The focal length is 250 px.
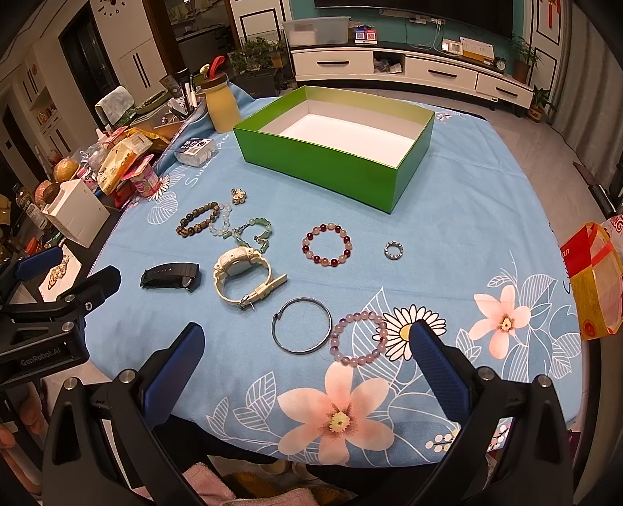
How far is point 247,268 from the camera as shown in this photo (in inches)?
10.89

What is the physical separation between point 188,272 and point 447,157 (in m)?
0.442

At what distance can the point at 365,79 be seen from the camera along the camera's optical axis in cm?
147.7

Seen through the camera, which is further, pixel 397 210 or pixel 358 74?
pixel 358 74

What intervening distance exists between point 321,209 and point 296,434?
0.874ft

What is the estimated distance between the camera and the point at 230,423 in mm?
187

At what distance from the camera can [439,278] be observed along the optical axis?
0.247 meters

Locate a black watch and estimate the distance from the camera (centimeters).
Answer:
[171, 276], 26.3 centimeters

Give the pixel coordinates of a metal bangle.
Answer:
[302, 331]

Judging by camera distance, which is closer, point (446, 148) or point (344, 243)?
point (344, 243)

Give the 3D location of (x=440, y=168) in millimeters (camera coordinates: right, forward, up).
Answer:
(212, 345, 139)

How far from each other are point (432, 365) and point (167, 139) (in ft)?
2.244

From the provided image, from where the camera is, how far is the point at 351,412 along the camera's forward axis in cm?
18.6

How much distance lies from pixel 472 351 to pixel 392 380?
91 mm

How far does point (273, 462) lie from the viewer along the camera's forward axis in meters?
0.173

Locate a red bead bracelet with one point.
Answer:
(327, 244)

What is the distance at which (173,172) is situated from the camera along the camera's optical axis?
0.429 metres

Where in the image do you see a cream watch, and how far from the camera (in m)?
(243, 273), 0.281 m

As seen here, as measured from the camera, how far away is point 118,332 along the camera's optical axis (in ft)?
0.816

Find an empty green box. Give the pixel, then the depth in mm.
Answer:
(312, 166), 318 mm

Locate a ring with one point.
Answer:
(394,249)

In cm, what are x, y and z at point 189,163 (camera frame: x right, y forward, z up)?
(-24.7, 42.9, 18.2)

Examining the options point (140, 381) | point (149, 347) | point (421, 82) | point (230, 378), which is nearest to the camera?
point (140, 381)
